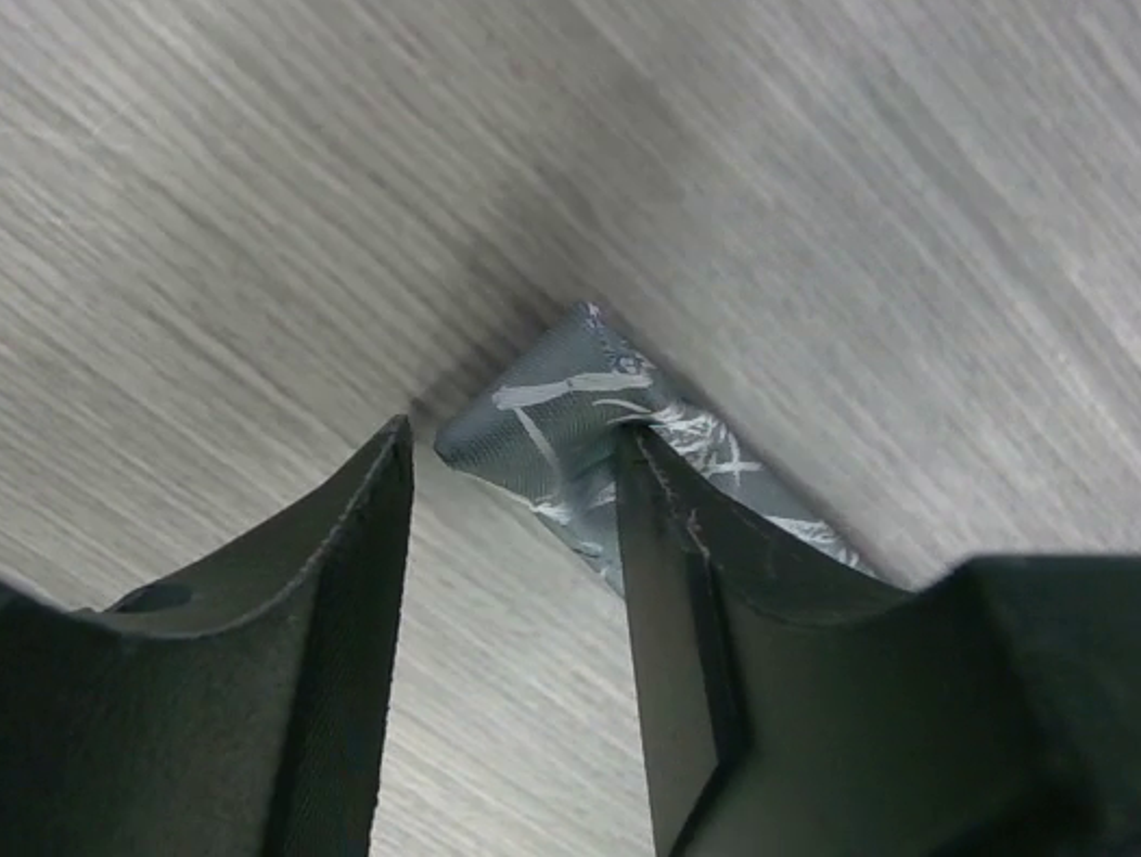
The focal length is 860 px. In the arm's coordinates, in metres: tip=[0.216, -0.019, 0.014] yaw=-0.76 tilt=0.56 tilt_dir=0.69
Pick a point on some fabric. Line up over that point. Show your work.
Fabric: pixel (534, 435)
Spot straight below the gripper: (520, 445)
Gap right in the picture ≈ 0.002 m
Gap up in the picture ≈ 0.005 m
Picture right, in the arm's axes = (cos(yaw), sin(yaw)) = (cos(-0.76), sin(-0.76)) = (0.725, -0.689)
Picture up, in the arm's axes = (-sin(yaw), cos(yaw)) = (0.689, 0.725)
Move = gap right * picture right + gap up * picture up = 0.002 * (0.725, -0.689) + 0.005 * (0.689, 0.725) = (0.005, 0.002) m
New position = tip + move = (0.216, -0.019) + (0.005, 0.002) = (0.221, -0.017) m
Distance to move = sqrt(0.005^2 + 0.002^2) = 0.005 m
Already lined up (within 0.02 m)? 0.005 < 0.02, so yes
